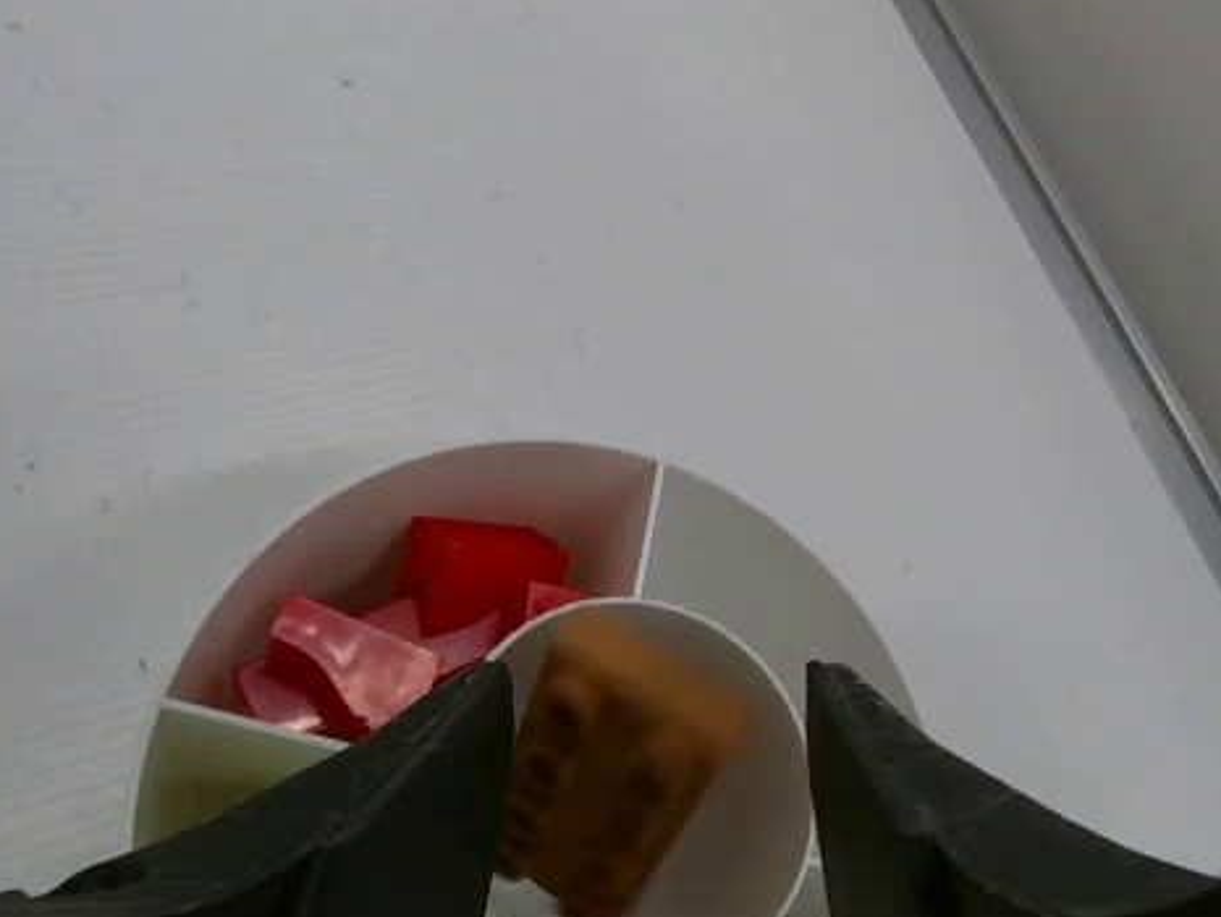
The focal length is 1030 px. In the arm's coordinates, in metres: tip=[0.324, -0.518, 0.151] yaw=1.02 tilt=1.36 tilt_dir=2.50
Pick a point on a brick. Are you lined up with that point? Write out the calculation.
Brick: pixel (611, 768)
Where the gripper would land if lowered straight down: (617, 714)
Error right in the image ≈ 0.002 m
Error up in the image ≈ -0.007 m
Image right, in the arm's axes = (cos(yaw), sin(yaw)) = (cos(1.02), sin(1.02)) = (0.523, 0.852)
Image up, in the arm's axes = (-sin(yaw), cos(yaw)) = (-0.852, 0.523)
Move = error right × image right + error up × image up = 0.002 × (0.523, 0.852) + (-0.007) × (-0.852, 0.523) = (0.007, -0.002) m
Target = tip + move = (0.324, -0.518) + (0.007, -0.002) = (0.331, -0.520) m
Length of the move = √(0.007² + (-0.002)²) = 0.007 m
Lined up (within 0.02 m)? 0.007 < 0.02, so yes
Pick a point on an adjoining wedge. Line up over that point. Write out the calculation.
Adjoining wedge: pixel (514, 486)
Where the gripper would land if lowered straight down: (617, 714)
Error right in the image ≈ -0.012 m
Error up in the image ≈ 0.057 m
Image right, in the arm's axes = (cos(yaw), sin(yaw)) = (cos(1.02), sin(1.02)) = (0.523, 0.852)
Image up, in the arm's axes = (-sin(yaw), cos(yaw)) = (-0.852, 0.523)
Move = error right × image right + error up × image up = -0.012 × (0.523, 0.852) + 0.057 × (-0.852, 0.523) = (-0.055, 0.020) m
Target = tip + move = (0.324, -0.518) + (-0.055, 0.020) = (0.269, -0.498) m
Length of the move = √((-0.055)² + 0.020²) = 0.059 m
Lined up before moving (within 0.02 m)? 0.059 ≥ 0.02, so no
